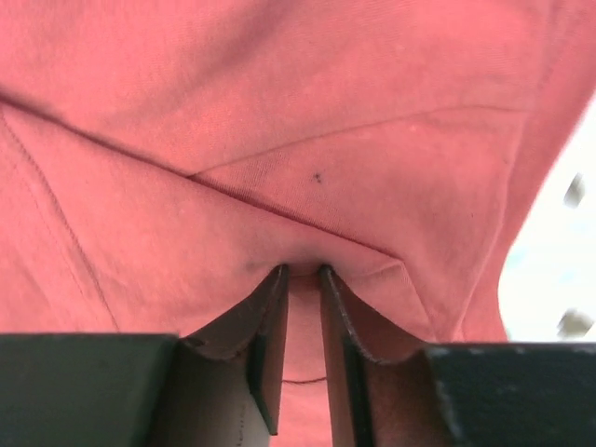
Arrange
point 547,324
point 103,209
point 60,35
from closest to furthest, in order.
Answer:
point 60,35 → point 103,209 → point 547,324

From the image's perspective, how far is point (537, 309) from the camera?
17.1 centimetres

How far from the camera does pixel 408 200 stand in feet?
0.443

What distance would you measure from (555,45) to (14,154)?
18.8cm

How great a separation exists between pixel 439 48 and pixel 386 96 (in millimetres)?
22

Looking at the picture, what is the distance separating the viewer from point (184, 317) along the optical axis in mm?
156

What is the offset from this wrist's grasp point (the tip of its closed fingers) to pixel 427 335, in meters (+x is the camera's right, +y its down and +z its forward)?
(0.054, 0.028, 0.009)

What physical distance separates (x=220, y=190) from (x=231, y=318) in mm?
58

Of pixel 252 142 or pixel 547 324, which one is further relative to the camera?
pixel 547 324

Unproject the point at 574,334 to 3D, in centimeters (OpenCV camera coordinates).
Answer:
(13.3, 5.2, 17.9)

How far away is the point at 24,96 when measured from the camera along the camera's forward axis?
124mm

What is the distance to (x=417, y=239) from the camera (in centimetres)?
14.0

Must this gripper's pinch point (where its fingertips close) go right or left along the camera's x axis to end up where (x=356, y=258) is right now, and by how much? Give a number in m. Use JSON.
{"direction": "right", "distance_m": 0.021}

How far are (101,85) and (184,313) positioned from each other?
9.2 centimetres

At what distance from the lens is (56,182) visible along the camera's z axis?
0.438 feet

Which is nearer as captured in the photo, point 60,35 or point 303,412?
point 60,35

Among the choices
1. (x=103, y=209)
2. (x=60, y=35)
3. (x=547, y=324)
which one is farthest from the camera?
(x=547, y=324)

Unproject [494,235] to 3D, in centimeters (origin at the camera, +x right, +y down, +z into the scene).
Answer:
(7.4, 0.2, 14.3)

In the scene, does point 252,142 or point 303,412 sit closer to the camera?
point 252,142

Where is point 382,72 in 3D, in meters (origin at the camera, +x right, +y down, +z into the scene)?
(0.025, -0.051, 0.119)

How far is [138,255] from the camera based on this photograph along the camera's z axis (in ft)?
0.474

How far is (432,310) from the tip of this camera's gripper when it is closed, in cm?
5.7

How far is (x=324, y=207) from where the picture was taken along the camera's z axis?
5.29 inches

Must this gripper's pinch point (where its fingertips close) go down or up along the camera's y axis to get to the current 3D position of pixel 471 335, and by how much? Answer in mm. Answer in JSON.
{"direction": "down", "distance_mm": 30}

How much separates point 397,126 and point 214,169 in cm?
6.6

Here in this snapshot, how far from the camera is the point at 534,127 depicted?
5.09 inches
